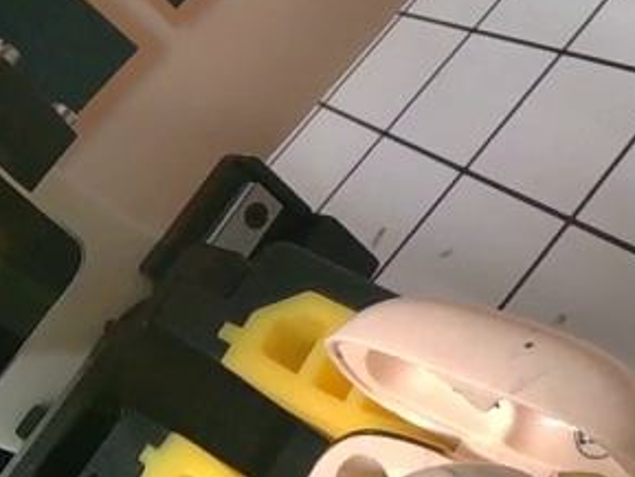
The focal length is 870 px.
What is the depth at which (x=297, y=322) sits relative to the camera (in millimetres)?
158

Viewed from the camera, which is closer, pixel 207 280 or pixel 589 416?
pixel 589 416

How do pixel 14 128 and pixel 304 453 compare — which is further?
pixel 304 453

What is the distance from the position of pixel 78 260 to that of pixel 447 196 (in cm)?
39.0

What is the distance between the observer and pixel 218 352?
0.161 metres

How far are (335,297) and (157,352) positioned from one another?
4.0 centimetres

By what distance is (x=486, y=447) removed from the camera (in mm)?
122

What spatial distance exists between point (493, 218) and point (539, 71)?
0.116 m

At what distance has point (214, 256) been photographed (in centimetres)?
17.9

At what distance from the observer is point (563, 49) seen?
0.536m

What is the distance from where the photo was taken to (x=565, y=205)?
455mm

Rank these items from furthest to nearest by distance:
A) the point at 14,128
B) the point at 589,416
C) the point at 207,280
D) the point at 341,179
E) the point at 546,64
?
1. the point at 341,179
2. the point at 546,64
3. the point at 207,280
4. the point at 14,128
5. the point at 589,416

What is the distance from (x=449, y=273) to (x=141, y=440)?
0.344 meters

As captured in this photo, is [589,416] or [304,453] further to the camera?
[304,453]

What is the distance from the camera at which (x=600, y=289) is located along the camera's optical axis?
16.02 inches

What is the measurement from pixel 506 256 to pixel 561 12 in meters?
0.196

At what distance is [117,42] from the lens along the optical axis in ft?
2.299

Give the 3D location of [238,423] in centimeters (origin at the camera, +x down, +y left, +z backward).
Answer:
(3.6, 1.5, -17.8)

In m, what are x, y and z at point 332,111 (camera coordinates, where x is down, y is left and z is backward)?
(-0.100, -0.013, -0.682)

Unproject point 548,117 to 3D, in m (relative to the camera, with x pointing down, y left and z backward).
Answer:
(-0.073, -0.139, -0.507)

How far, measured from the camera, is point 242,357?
15.7cm

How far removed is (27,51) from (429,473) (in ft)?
2.137

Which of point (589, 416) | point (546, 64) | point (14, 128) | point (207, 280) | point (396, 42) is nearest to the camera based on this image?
point (589, 416)
